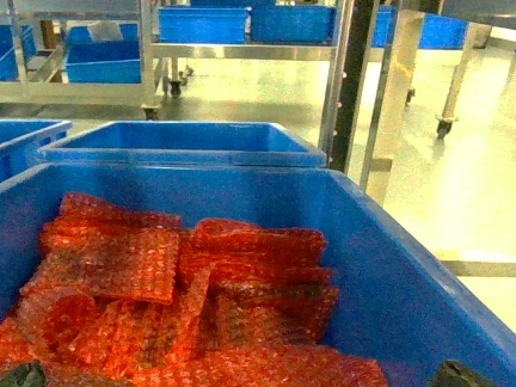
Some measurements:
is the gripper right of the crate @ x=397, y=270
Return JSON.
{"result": false}
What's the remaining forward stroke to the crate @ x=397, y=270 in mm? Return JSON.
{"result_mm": 192}
